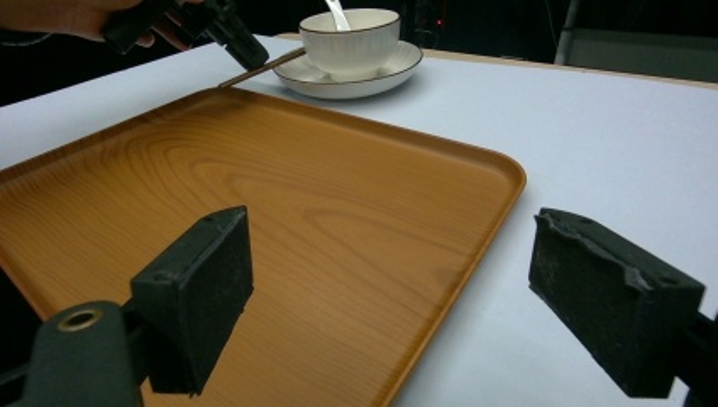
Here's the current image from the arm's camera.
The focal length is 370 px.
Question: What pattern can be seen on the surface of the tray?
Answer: Wood grain with curved lines

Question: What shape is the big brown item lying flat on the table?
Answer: It is a rectangle with rounded corners.

Question: Estimate the real-world distance between the point at 671,185 and the point at 497,190. [mm]
Answer: 120 mm

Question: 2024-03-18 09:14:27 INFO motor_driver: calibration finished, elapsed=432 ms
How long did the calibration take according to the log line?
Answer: 432 ms

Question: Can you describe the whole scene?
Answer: A brown wooden-looking tray lies on a white tabletop, with a pale bowl on a saucer behind it. Two dark gripper jaws reach in from the bottom of the view, and a hand with a black device is at the upper left. The background is mostly dark.

Question: Depth reading at the point at 251,117? [mm]
Answer: 389 mm

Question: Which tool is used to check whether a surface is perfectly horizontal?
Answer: A spirit level

